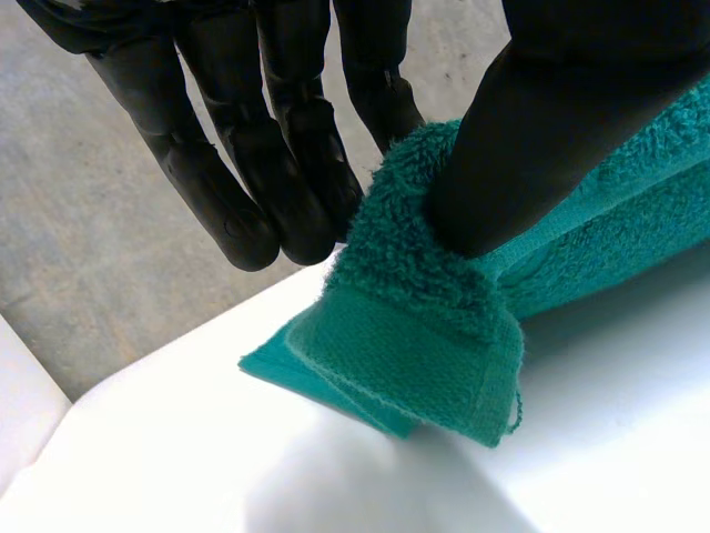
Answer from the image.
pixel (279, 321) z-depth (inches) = 18.6
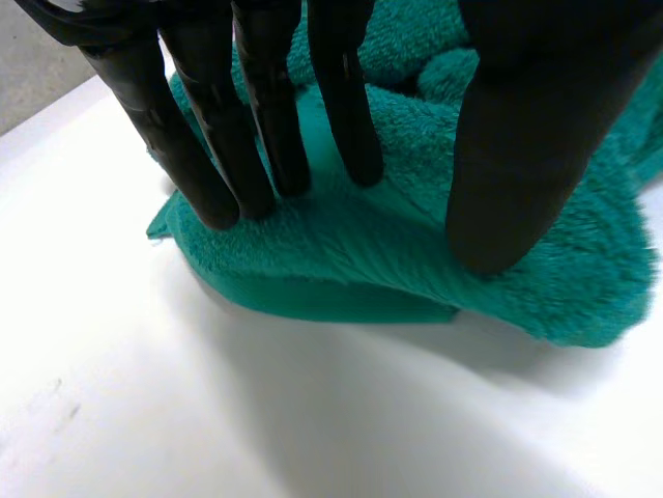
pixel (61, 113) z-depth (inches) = 21.8
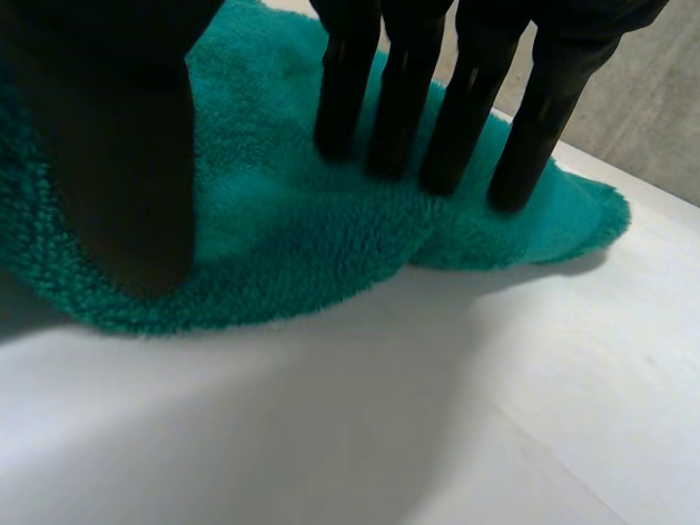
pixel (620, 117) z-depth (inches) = 21.9
